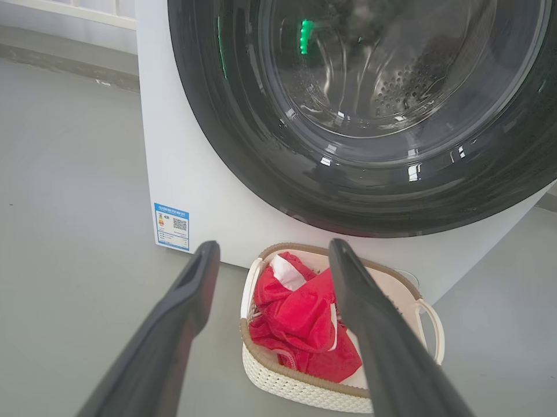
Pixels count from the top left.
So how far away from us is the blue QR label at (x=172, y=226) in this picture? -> 567mm
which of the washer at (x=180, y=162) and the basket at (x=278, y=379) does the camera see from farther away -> the washer
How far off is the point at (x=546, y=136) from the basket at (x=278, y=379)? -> 432mm
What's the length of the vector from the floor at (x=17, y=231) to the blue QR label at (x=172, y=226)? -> 349mm
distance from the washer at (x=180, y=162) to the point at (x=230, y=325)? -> 311mm
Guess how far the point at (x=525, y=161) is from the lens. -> 325mm
